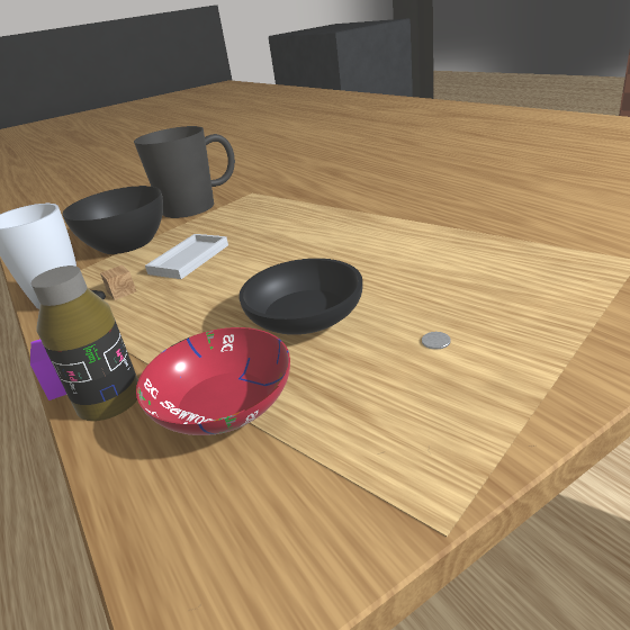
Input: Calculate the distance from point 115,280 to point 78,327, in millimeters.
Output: approximately 195 mm
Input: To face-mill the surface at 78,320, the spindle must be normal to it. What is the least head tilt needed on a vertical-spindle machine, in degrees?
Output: approximately 62°
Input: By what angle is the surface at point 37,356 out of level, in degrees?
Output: approximately 2°
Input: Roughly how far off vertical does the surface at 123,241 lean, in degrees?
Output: approximately 32°
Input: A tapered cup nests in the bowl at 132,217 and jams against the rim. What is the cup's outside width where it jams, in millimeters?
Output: approximately 114 mm
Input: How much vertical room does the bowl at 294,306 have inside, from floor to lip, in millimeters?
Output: approximately 23 mm
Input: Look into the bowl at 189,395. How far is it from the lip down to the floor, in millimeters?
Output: approximately 27 mm
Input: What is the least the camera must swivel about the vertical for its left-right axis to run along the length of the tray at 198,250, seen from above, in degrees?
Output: approximately 63°
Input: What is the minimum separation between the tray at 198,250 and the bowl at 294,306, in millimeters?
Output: approximately 118 mm
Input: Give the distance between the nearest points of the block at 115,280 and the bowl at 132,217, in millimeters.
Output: approximately 73 mm
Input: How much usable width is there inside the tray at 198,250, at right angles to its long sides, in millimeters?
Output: approximately 41 mm
